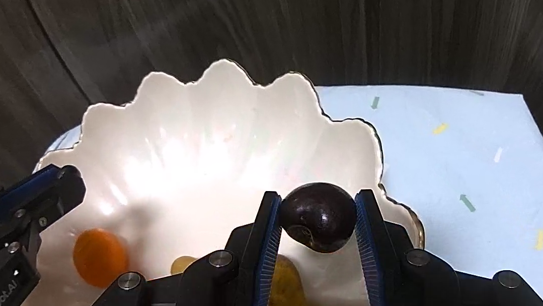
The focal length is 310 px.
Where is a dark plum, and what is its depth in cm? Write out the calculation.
Location: (319, 215)
Opposite edges: (285, 196), (351, 232)
Apparent size = √((351 − 285)² + (232 − 196)²) = 75 px
True size ≈ 2.8 cm
Distance from the camera = focal length × true size / apparent size = 310 × 2.8 / 75 = 11.6 cm
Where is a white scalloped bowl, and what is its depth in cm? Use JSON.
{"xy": [179, 165], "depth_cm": 23.2}
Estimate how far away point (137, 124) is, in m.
0.22
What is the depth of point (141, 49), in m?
0.34
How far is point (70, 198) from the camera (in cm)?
12.5
